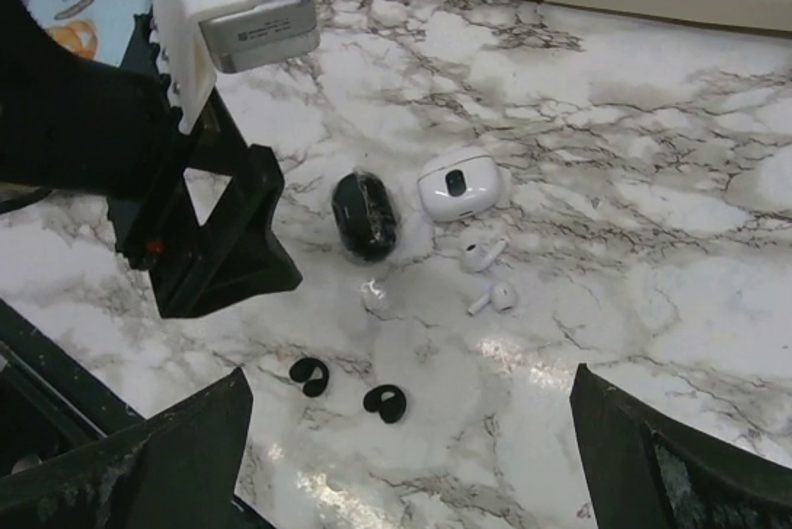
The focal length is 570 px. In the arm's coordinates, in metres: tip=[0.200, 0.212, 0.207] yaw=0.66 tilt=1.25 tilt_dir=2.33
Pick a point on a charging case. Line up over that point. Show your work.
Charging case: pixel (462, 181)
Where the gripper would land: (525, 462)
Error right in the picture ≈ -0.024 m
Error up in the picture ≈ 0.170 m
Picture right, in the arm's axes = (cos(yaw), sin(yaw)) = (cos(0.66), sin(0.66)) = (0.790, 0.613)
Picture up, in the arm's axes = (-sin(yaw), cos(yaw)) = (-0.613, 0.790)
Move = error right × picture right + error up × picture up = -0.024 × (0.790, 0.613) + 0.170 × (-0.613, 0.790) = (-0.123, 0.120) m
New position = tip + move = (0.200, 0.212) + (-0.123, 0.120) = (0.077, 0.332) m
Distance to move = √((-0.123)² + 0.120²) = 0.172 m
Lined up to begin with (within 0.02 m)? 0.172 ≥ 0.02, so no
